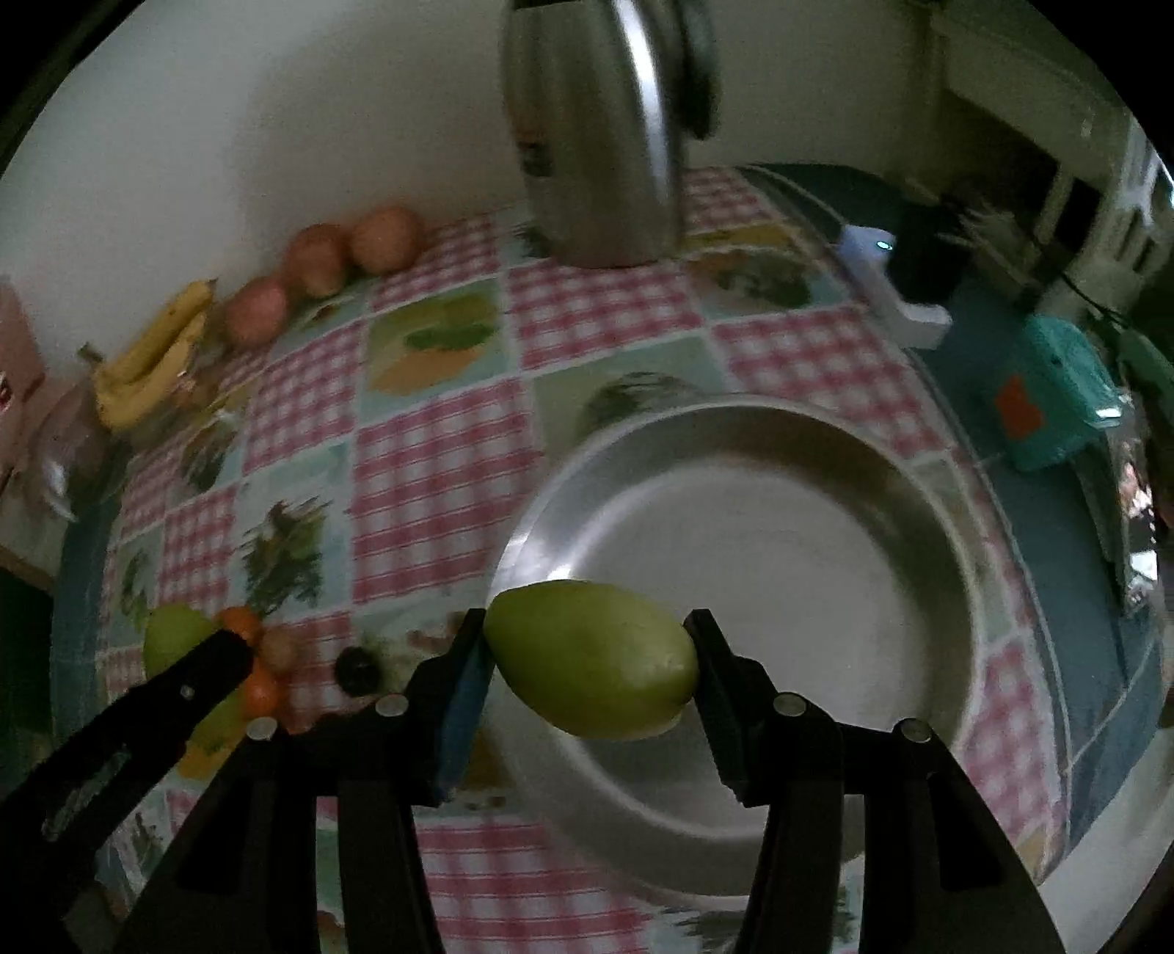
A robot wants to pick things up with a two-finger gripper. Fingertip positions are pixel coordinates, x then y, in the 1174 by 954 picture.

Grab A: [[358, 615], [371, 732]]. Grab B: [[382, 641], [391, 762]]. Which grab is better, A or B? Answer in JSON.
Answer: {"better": "A", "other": "slips"}

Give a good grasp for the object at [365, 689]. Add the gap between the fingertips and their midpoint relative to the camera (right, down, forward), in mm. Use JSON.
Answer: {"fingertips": [[360, 716], [366, 630]], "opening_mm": 48, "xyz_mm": [-119, 91, 209]}

